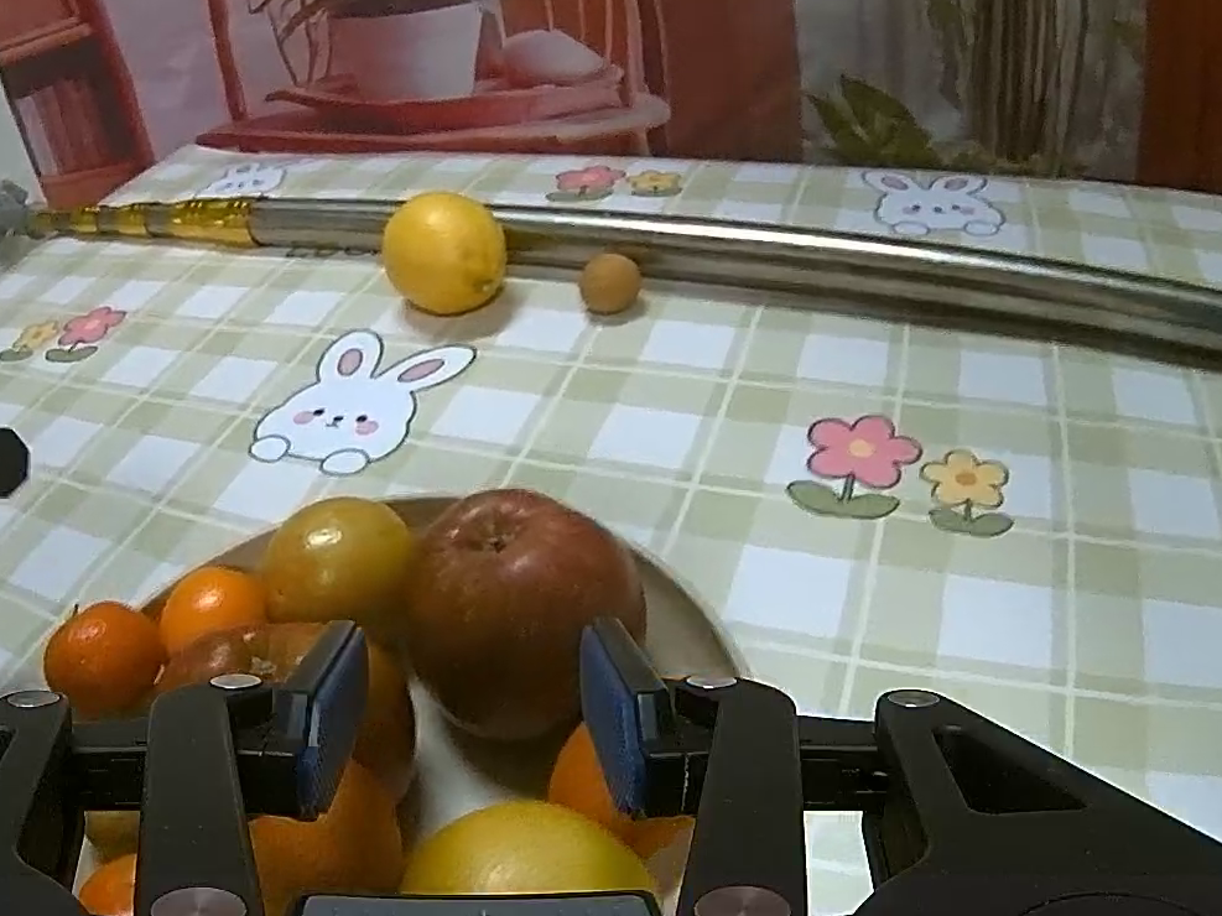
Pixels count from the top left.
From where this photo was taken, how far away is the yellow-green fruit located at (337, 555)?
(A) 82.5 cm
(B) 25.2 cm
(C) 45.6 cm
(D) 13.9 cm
(B)
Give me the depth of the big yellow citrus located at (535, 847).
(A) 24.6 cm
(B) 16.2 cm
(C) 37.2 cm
(B)
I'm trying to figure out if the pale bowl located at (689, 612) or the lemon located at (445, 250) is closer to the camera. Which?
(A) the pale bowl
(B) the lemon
(A)
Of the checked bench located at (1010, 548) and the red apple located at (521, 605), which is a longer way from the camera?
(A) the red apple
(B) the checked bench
(B)
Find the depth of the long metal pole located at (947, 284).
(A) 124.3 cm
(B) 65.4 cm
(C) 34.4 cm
(C)
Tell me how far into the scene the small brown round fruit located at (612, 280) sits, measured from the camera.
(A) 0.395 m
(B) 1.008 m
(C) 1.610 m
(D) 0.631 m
(A)
